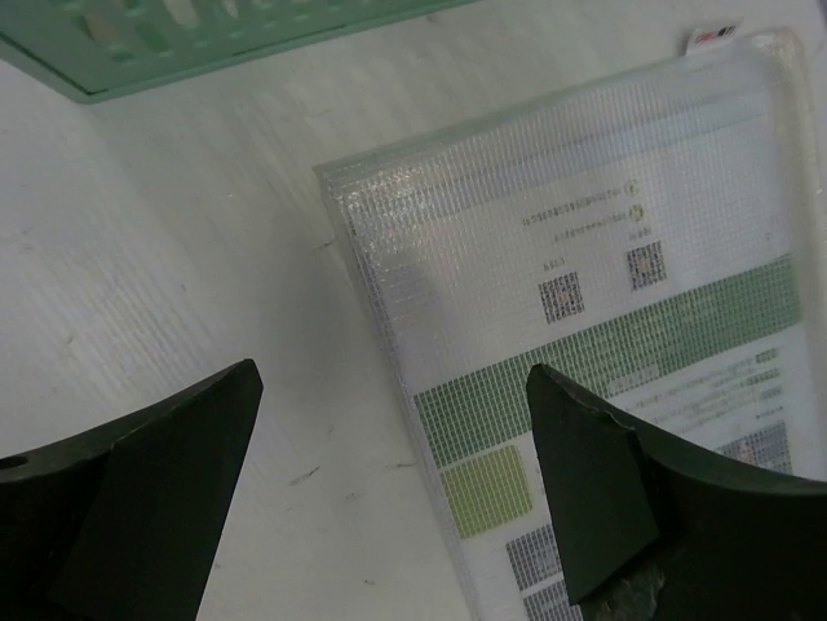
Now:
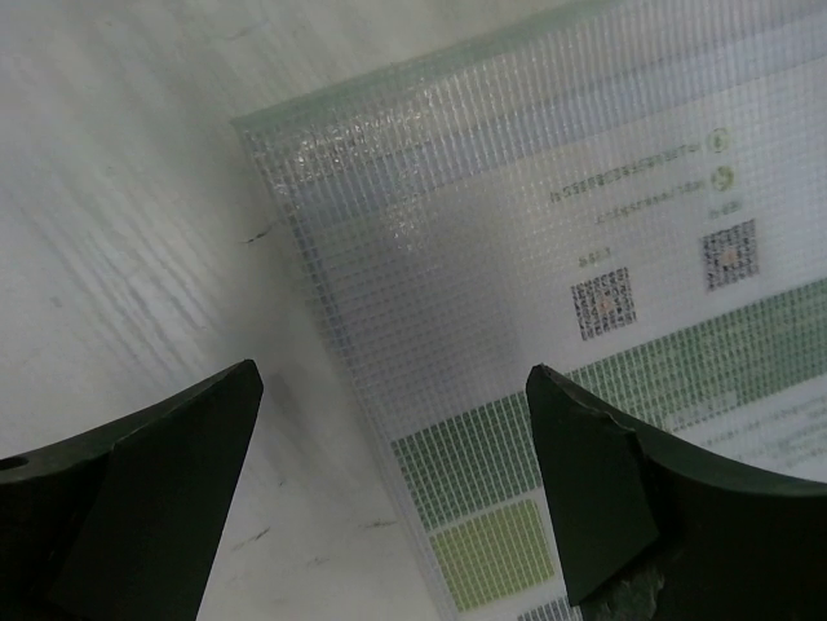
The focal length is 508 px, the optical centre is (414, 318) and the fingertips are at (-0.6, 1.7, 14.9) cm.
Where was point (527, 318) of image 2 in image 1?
[509, 306]
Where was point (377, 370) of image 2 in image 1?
[406, 340]
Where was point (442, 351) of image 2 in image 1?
[451, 327]
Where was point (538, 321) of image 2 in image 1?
[516, 308]
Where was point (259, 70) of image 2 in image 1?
[333, 136]
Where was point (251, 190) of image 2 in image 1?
[325, 213]
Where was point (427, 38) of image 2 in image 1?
[441, 118]
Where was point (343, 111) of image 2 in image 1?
[388, 163]
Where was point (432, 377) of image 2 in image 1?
[444, 345]
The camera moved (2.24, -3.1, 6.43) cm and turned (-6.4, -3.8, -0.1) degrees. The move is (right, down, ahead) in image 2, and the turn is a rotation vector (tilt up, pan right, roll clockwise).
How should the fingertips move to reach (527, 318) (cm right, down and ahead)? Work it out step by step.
In image 1: (509, 306)
Lens distortion: small
Corrected for the turn = (509, 306) rotated by (6.4, 3.8, 0.1) degrees = (545, 248)
Parallax in y = 248 - 318 = -70 px
Pixels from centre = 248 - 318 = -70 px
Depth = (focal length * move down - pixels from centre * move ahead) / parallax = (508 * (-3.1) - (-70) * 6.43) / (-70) = (-1574.8 - (-450.1)) / (-70) = -1124.7 / (-70) = 16.1 cm
Right of the camera = (x - centre x) * depth / focal length = (527 - 414) * 16.1 / 508 = 3.6 cm
Down from the camera = (y - centre y) * depth / focal length = (318 - 318) * 16.1 / 508 = 0.0 cm
From the fingertips = (right, down, depth) - fingertips = (3.6, 0.0, 16.1) - (-0.6, 1.7, 14.9) = (4.2, -1.7, 1.2) cm
Is that point where the fingertips would close? no
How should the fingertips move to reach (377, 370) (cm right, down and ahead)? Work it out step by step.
In image 1: (406, 340)
Lens distortion: small
Corrected for the turn = (406, 340) rotated by (6.4, 3.8, 0.1) degrees = (440, 283)
Parallax in y = 283 - 370 = -87 px
Pixels from centre = 283 - 318 = -35 px
Depth = (focal length * move down - pixels from centre * move ahead) / parallax = (508 * (-3.1) - (-35) * 6.43) / (-87) = (-1574.8 - (-225.05)) / (-87) = -1349.75 / (-87) = 15.5 cm
Right of the camera = (x - centre x) * depth / focal length = (377 - 414) * 15.5 / 508 = -1.1 cm
Down from the camera = (y - centre y) * depth / focal length = (370 - 318) * 15.5 / 508 = 1.6 cm
From the fingertips = (right, down, depth) - fingertips = (-1.1, 1.6, 15.5) - (-0.6, 1.7, 14.9) = (-0.5, -0.1, 0.6) cm
Is that point where the fingertips would close? yes
